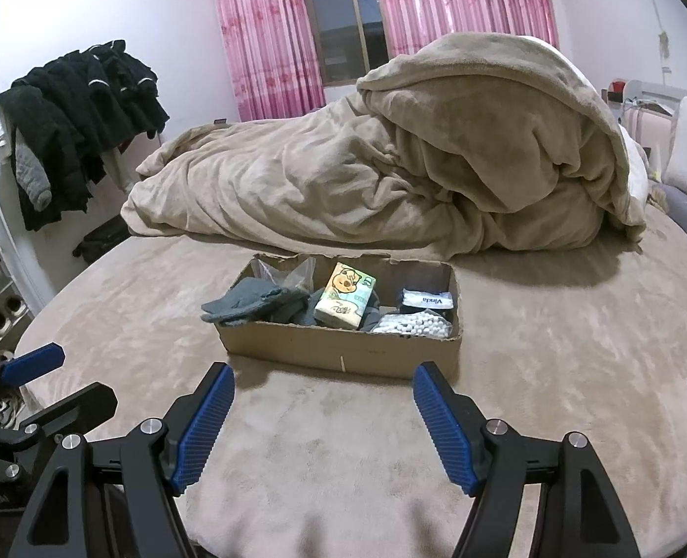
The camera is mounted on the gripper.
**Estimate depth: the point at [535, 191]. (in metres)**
0.365 m.

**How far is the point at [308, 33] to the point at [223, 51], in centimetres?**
Roughly 90.8 cm in a straight line.

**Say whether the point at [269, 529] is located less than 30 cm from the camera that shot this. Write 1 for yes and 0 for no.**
1

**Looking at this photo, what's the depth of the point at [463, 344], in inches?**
12.8 in from the camera.

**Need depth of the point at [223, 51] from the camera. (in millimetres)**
The camera is 2263 mm from the point at [223, 51].

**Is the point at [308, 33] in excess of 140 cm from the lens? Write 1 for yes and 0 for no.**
1

